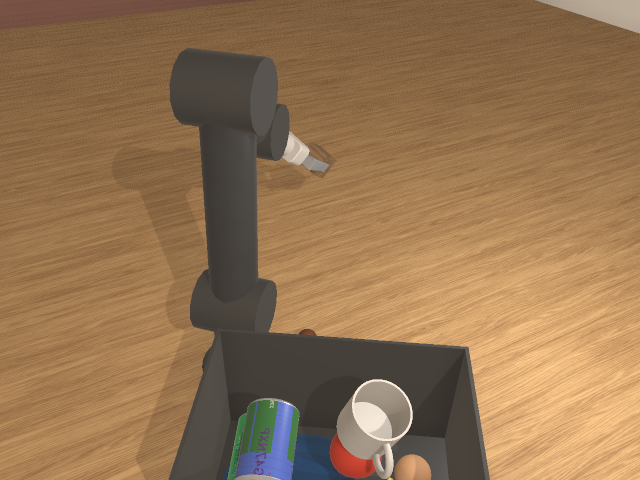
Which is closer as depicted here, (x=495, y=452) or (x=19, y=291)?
(x=495, y=452)

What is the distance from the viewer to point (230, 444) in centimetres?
97.4

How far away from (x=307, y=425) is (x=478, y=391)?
1.068 ft

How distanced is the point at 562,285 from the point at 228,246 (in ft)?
2.692

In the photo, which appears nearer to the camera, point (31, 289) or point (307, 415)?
point (307, 415)

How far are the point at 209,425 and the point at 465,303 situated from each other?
64.9cm

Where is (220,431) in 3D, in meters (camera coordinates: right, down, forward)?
(-0.160, 0.308, 0.934)

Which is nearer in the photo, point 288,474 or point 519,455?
point 288,474

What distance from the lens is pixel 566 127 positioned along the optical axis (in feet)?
6.574

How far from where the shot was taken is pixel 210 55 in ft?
2.554

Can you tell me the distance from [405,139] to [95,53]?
149.9cm

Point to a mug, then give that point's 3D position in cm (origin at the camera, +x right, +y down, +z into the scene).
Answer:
(378, 419), at (8.5, 26.1, 84.6)

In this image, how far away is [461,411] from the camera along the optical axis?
861 millimetres

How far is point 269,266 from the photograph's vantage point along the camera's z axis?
4.474 feet

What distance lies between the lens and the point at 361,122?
6.604 feet

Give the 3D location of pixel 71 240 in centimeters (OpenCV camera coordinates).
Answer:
(-61.4, 0.1, 143.5)

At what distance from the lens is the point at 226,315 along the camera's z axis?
3.112ft

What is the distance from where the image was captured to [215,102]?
2.512 ft
